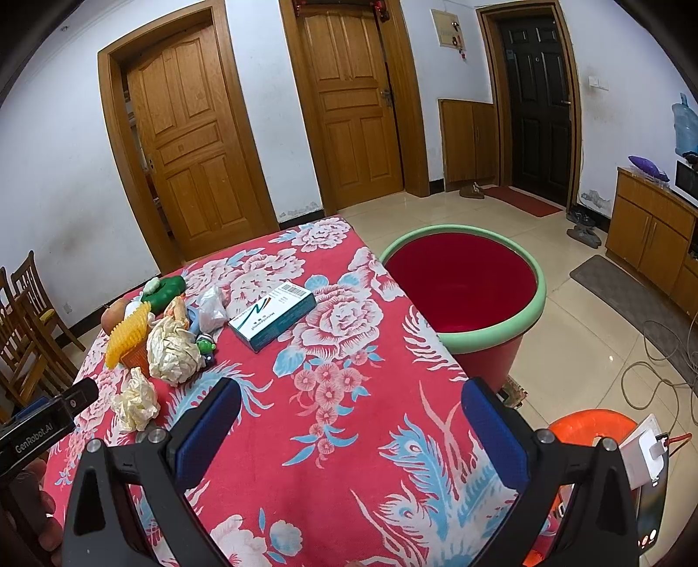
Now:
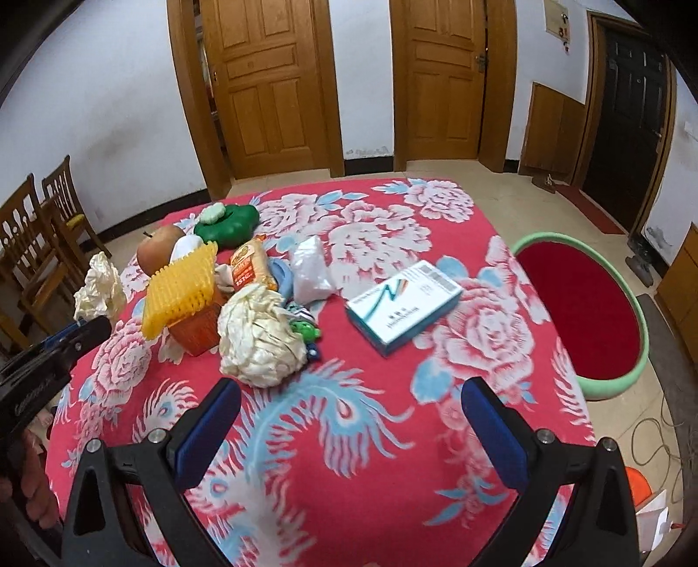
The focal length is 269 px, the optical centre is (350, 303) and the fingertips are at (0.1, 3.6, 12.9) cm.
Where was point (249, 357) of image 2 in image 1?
[162, 358]
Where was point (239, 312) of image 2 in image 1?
[157, 334]
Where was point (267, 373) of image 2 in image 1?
[174, 368]
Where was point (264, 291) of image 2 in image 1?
[170, 319]
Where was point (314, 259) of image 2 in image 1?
[213, 300]
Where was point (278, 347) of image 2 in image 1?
[179, 352]
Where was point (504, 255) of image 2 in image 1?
[366, 259]
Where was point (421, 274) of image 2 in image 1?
[282, 291]
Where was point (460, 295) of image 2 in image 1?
[312, 297]
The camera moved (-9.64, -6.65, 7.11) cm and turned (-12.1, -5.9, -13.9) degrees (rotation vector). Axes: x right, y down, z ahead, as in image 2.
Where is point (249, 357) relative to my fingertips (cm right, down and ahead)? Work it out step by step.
Same point in image 1: (162, 358)
Lens distortion: noticeable, but triangulation still works here
Corrected for the turn = (162, 358) rotated by (12.1, 5.9, 13.9) degrees = (200, 259)
Parallax in y = 259 − 357 = -98 px
Pixels from centre = 259 − 303 = -44 px
Depth = (focal length × move down − pixels from centre × move ahead) ÷ parallax = (269 × (-6.65) − (-44) × 7.11) ÷ (-98) = (-1788.85 − (-312.84)) ÷ (-98) = -1476.01 ÷ (-98) = 15.1 cm
Right of the camera ≈ -6.0 cm
Down from the camera ≈ 3.2 cm
Offset = (right, down, depth) − fingertips = (-6.0, 3.2, 15.1) − (0.1, 3.6, 12.9) = (-6.1, -0.4, 2.2) cm
Between the fingers? no
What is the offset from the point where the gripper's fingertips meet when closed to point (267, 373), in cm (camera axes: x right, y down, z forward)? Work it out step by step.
Same point in image 1: (174, 368)
Lens distortion: noticeable, but triangulation still works here
Corrected for the turn = (174, 368) rotated by (12.1, 5.9, 13.9) degrees = (210, 271)
Parallax in y = 271 − 373 = -102 px
Pixels from centre = 271 − 303 = -32 px
Depth = (focal length × move down − pixels from centre × move ahead) ÷ parallax = (269 × (-6.65) − (-32) × 7.11) ÷ (-102) = (-1788.85 − (-227.52)) ÷ (-102) = -1561.33 ÷ (-102) = 15.3 cm
Right of the camera ≈ -5.0 cm
Down from the camera ≈ 4.3 cm
Offset = (right, down, depth) − fingertips = (-5.0, 4.3, 15.3) − (0.1, 3.6, 12.9) = (-5.1, 0.7, 2.4) cm
Between the fingers? no
